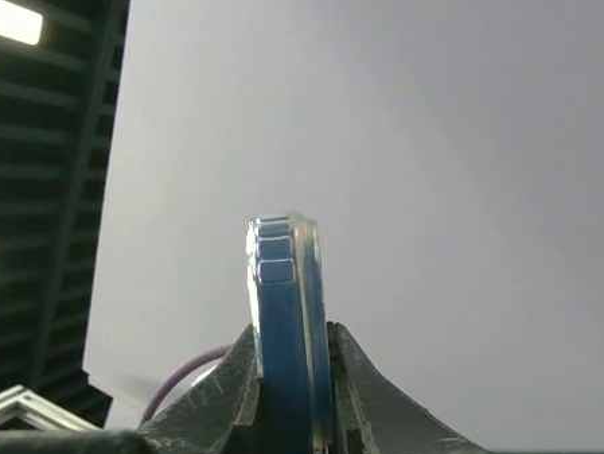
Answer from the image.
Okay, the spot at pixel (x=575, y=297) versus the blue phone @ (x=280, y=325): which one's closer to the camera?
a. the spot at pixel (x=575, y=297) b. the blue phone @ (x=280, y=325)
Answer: b
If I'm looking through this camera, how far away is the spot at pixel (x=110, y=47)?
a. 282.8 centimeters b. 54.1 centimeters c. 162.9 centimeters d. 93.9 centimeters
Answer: a
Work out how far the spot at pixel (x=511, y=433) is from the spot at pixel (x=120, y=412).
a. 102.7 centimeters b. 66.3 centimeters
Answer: b
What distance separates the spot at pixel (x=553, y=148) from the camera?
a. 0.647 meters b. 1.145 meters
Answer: a
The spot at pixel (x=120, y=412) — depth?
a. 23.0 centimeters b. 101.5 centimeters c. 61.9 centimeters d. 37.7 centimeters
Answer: b
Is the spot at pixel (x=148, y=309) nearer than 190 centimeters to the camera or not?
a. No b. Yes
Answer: b
